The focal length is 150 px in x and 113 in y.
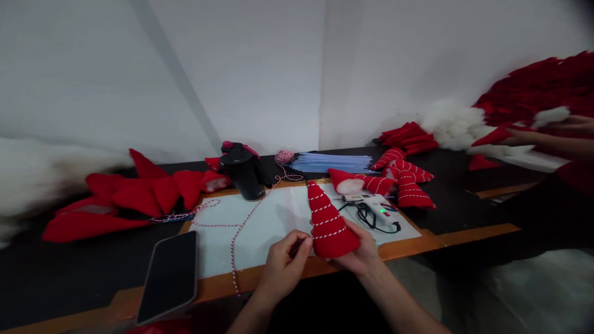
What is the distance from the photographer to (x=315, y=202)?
0.859ft

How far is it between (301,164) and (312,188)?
35.5cm

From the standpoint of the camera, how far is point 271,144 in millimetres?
695

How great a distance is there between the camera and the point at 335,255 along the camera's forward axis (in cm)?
22.9

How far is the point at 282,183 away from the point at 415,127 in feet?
2.369

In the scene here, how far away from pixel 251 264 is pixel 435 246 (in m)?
0.394

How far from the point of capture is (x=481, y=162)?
56.7cm

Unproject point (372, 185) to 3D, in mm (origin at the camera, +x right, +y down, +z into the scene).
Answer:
(232, 75, 446)

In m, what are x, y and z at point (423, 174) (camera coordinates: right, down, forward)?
(0.438, 0.034, 0.497)

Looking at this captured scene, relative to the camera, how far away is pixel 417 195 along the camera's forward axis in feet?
1.259

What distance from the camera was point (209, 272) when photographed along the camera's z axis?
29.7cm

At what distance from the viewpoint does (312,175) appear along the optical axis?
56.3 centimetres

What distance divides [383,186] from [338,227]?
26.3cm

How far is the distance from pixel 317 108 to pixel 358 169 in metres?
0.364

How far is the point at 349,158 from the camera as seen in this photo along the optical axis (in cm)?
64.7

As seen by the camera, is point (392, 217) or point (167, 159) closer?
point (392, 217)

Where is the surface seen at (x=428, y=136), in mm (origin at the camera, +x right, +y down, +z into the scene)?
(608, -188, 664)

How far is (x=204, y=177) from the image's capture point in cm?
50.6

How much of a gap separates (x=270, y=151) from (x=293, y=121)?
8.18 inches
